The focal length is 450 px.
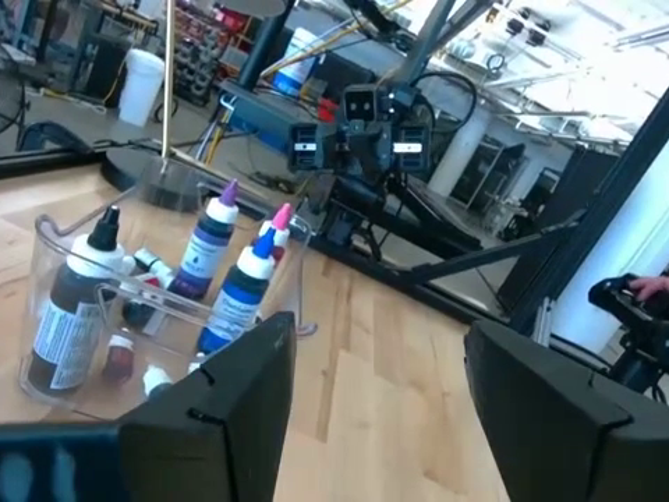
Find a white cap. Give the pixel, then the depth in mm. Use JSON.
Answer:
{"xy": [98, 257], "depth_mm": 251}

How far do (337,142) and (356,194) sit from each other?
148 mm

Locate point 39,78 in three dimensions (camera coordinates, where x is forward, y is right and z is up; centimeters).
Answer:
(275.7, -178.6, 104.3)

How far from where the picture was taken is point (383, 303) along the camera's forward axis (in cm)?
62.2

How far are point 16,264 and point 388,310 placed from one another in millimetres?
416

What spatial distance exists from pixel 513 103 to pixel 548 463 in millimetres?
4134

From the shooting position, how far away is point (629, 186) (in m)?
0.613

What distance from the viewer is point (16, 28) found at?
2.637 metres

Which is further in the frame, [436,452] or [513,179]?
[513,179]

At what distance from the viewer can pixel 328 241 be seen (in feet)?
2.367

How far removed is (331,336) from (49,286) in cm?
28.8

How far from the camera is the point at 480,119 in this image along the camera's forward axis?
3.508 meters

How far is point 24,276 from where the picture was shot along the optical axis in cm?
35.5

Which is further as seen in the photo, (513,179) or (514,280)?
(513,179)

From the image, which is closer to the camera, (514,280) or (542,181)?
(514,280)

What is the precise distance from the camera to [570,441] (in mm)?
68

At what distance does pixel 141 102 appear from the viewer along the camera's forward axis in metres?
2.835

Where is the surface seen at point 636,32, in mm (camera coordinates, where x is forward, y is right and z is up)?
(3290, 2239, 1619)
